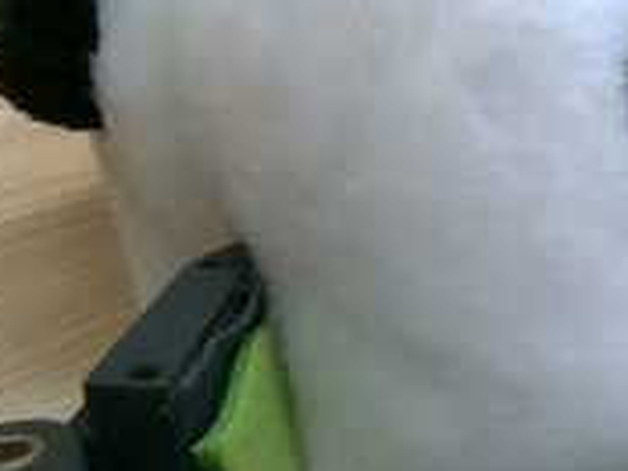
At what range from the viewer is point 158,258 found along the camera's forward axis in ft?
0.421

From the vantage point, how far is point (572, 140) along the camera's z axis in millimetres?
80

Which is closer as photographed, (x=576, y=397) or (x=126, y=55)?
(x=576, y=397)

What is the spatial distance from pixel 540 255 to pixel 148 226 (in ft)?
0.227

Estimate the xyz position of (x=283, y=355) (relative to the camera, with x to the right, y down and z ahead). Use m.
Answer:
(-0.003, 0.014, 0.091)

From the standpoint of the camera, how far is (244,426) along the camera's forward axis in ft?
0.259

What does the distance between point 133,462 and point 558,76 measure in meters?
0.057

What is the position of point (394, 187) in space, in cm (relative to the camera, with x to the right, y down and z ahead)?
(0.9, -0.5, 8.8)

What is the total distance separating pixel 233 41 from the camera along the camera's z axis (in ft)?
0.337

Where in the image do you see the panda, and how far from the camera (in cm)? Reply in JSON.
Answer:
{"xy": [490, 269], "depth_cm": 8.3}

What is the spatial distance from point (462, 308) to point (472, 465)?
0.019 metres

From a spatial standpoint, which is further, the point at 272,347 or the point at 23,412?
the point at 23,412

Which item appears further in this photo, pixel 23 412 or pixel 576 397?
pixel 23 412

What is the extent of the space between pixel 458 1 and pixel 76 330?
9.3 centimetres

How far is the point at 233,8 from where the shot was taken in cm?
10.3

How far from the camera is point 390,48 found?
3.43 inches

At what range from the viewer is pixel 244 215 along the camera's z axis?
0.312ft

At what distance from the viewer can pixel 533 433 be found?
0.084 meters
